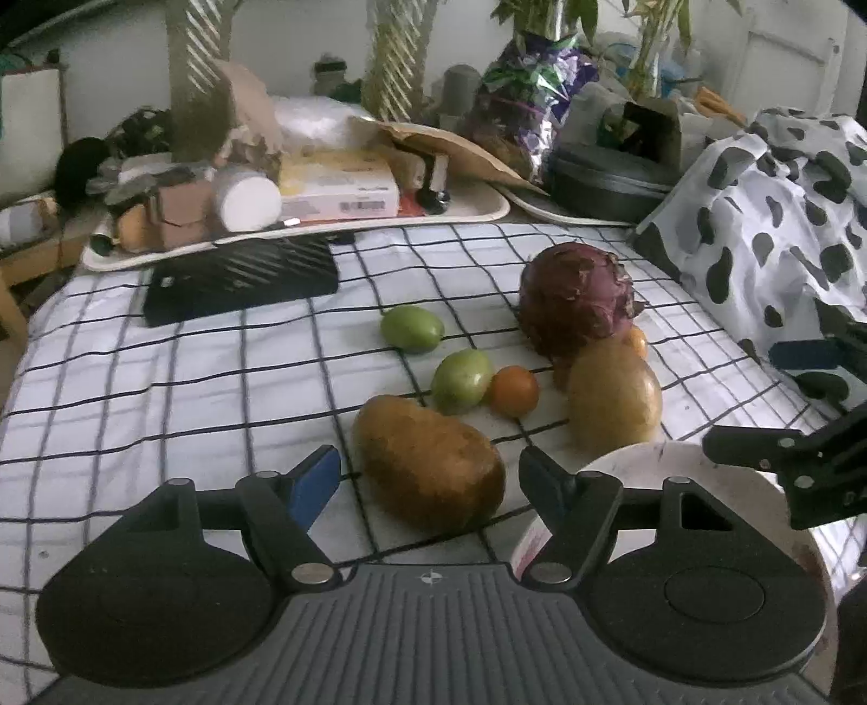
distance between the orange near (513,392) and the green fruit near (461,378)	1 inch
the orange near (513,392) - width	1 inch
the brown fruit near (432,468) breadth	2 inches
larger camera distance the brown fruit near (432,468) or the orange near (513,392)	the orange
